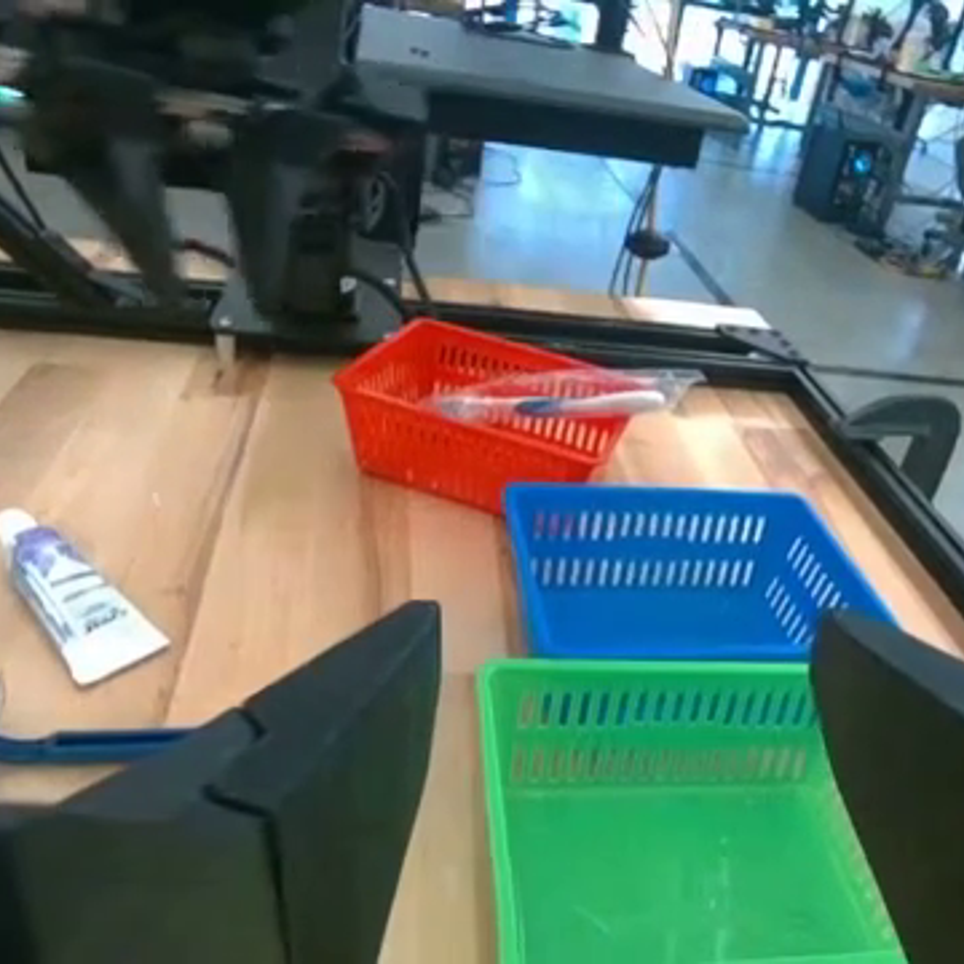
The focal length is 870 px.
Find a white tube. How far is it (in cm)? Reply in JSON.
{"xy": [103, 633], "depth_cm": 34.6}
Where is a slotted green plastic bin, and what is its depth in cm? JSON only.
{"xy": [668, 826], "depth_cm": 31.7}
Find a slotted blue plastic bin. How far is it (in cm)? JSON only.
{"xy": [668, 574], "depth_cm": 43.7}
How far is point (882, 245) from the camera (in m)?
4.356
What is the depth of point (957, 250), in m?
4.233
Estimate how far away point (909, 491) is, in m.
0.545
